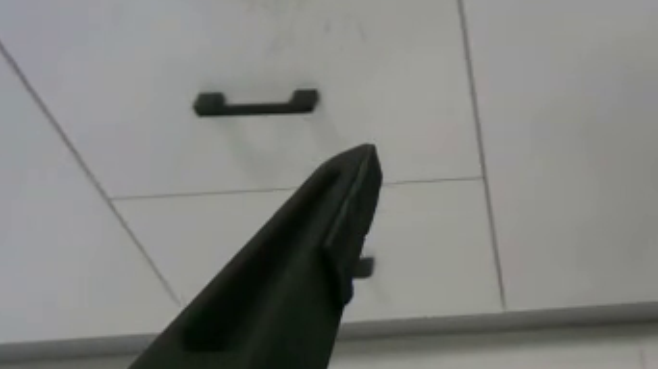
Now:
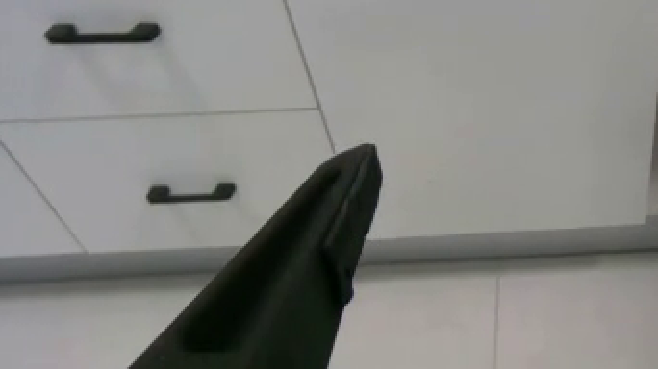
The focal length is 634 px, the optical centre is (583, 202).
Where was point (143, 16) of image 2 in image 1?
[302, 82]
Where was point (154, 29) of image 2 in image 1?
[313, 97]
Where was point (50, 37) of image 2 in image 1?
[197, 109]
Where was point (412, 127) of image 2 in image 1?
[587, 196]
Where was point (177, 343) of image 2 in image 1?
on the gripper
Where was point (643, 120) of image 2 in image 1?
out of view
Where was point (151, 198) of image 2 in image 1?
hidden
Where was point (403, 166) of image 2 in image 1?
[567, 236]
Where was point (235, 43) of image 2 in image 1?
[404, 109]
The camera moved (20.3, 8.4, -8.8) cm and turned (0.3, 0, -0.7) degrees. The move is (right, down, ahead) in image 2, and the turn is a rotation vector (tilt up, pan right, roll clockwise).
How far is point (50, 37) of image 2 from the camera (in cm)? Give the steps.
In image 1: (197, 109)
Lens distortion: too large to triangulate
Depth ≈ 62.5 cm
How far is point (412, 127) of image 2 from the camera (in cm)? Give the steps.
In image 1: (587, 196)
Lens distortion: small
Without the rotation = (587, 196) rotated by (-0.3, 0, 0.7) degrees = (587, 199)
Parallax in x = 587 - 412 = 175 px
Pixels from centre = 587 - 583 = 4 px
Depth = (focal length · move right - pixels from centre · move ahead) / parallax = (634 · 20.3 - 4 · (-8.8)) / 175 = (12870.2 - (-35.2)) / 175 = 12905.4 / 175 = 73.7 cm
